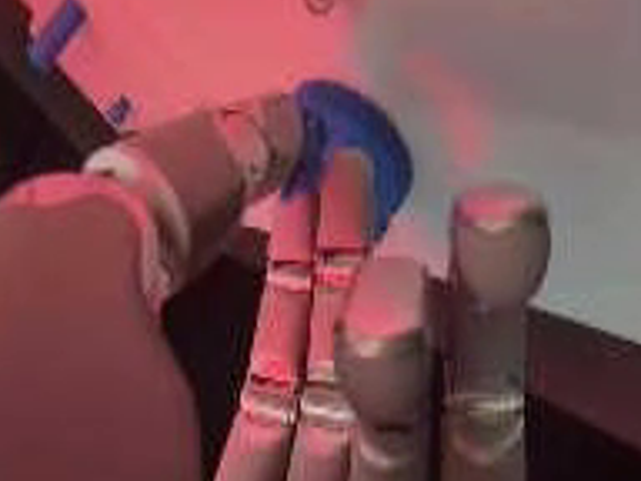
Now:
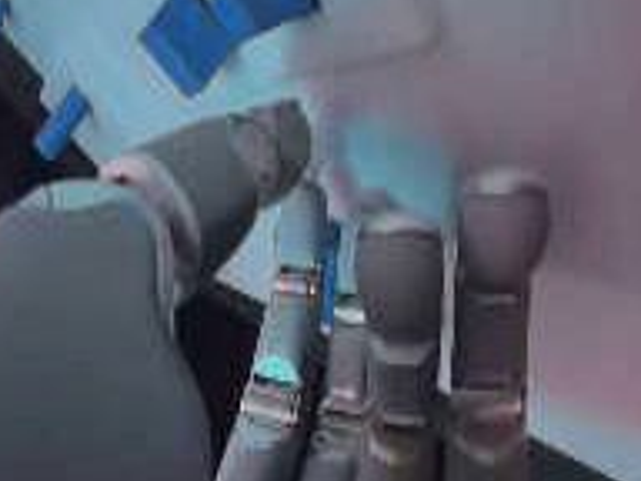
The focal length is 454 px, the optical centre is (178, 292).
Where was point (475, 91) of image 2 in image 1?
out of view
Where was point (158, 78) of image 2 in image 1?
out of view
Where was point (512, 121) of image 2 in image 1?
out of view
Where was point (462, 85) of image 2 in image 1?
out of view
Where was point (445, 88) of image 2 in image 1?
out of view
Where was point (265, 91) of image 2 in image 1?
out of view
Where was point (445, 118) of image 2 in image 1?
out of view
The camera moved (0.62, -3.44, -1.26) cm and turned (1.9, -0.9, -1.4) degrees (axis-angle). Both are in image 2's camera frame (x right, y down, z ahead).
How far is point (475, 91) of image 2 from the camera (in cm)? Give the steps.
Same point in image 1: out of view, so can't triangulate
Estimated depth ≈ 8.3 cm
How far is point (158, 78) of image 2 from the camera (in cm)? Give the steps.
Same point in image 1: out of view, so can't triangulate
Estimated depth ≈ 18.7 cm
